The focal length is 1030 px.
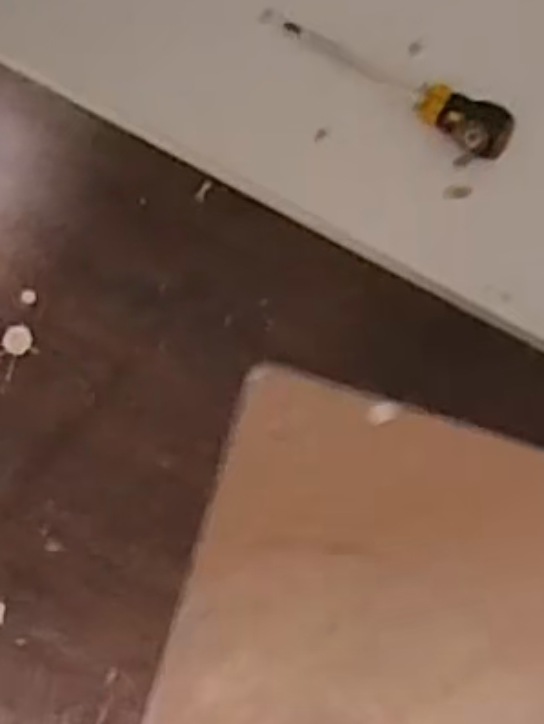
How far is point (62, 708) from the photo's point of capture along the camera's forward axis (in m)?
0.687

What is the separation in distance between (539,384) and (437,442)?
1.054 feet

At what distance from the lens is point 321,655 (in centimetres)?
46.9

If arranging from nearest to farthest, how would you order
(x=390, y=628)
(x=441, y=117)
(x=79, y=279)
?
(x=390, y=628) < (x=441, y=117) < (x=79, y=279)

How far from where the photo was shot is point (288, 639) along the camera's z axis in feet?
1.537

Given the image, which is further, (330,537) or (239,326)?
(239,326)

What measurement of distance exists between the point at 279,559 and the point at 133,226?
354mm

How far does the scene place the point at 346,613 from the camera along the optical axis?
1.551ft

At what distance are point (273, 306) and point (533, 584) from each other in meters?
0.341

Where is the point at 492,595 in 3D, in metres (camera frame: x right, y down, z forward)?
(0.103, 0.109, 0.472)

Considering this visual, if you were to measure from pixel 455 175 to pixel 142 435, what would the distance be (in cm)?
27.5

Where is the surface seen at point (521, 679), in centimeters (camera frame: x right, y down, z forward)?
(11.7, 14.8, 46.7)

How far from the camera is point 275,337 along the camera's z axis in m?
0.761

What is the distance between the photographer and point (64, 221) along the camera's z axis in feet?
2.472

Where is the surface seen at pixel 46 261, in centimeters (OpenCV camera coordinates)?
(-16.1, -7.0, 74.7)

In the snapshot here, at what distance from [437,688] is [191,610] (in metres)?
0.121

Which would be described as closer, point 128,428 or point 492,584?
point 492,584

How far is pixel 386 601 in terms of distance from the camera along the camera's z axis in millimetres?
474

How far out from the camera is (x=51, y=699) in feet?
2.256

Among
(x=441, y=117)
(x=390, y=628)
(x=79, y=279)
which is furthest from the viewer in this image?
(x=79, y=279)

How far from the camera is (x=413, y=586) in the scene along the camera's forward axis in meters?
0.475

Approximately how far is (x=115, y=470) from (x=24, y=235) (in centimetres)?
17.9
